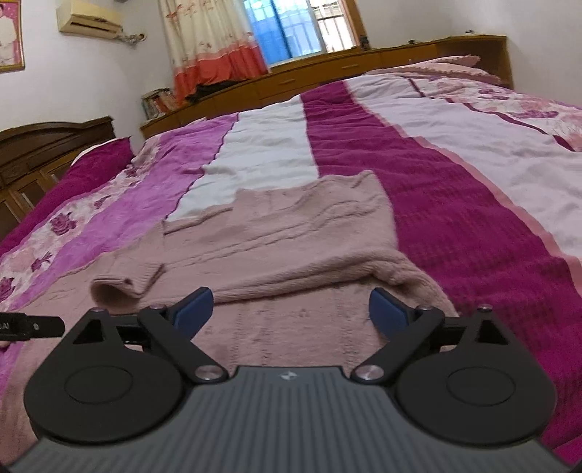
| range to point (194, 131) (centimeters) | 116 |
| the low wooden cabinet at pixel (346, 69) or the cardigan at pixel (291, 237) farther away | low wooden cabinet |
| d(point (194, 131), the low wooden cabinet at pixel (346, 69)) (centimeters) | 164 |
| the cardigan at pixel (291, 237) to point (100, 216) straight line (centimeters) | 74 |
